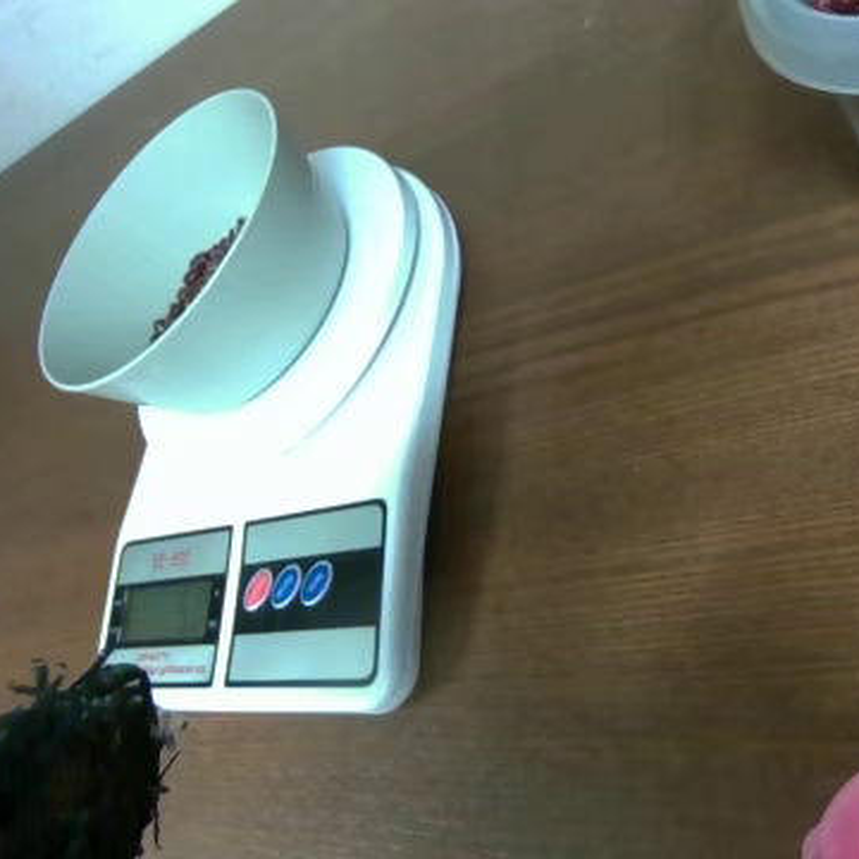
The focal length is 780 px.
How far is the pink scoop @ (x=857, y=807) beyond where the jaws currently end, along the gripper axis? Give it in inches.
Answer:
That'd be 1.1 inches.
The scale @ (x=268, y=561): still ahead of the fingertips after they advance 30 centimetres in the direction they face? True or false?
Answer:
false
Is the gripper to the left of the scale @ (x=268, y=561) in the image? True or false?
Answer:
false
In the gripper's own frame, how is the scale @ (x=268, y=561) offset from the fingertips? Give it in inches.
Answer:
You'd move 3.7 inches left, 3.1 inches down and 5.8 inches forward.
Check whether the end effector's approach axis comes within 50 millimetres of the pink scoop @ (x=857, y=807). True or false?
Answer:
false
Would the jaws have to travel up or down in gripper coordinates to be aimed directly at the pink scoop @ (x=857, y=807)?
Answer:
Move down.
